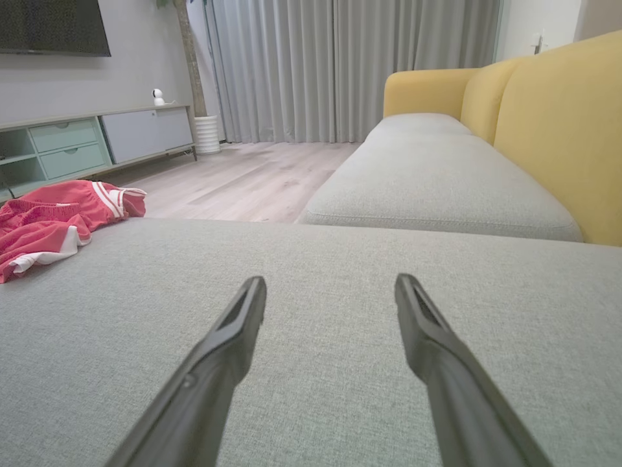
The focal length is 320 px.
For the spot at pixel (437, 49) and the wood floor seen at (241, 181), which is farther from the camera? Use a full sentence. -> In this photo, of the spot at pixel (437, 49) and the wood floor seen at (241, 181), the more distant one is the spot at pixel (437, 49).
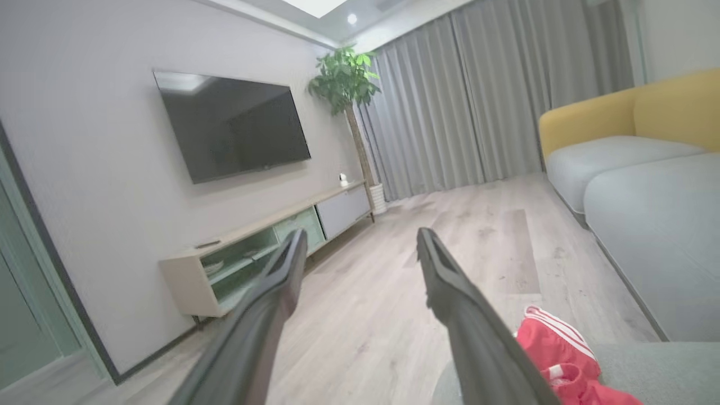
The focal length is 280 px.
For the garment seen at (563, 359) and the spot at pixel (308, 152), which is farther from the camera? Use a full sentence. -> In this photo, of the garment seen at (563, 359) and the spot at pixel (308, 152), the more distant one is the spot at pixel (308, 152).
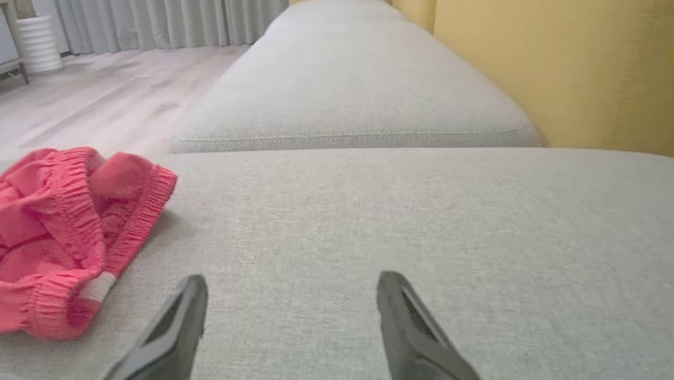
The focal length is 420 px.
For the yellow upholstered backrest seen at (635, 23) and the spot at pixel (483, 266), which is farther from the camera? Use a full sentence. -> In this photo, of the yellow upholstered backrest seen at (635, 23) and the spot at pixel (483, 266), the more distant one is the yellow upholstered backrest seen at (635, 23).
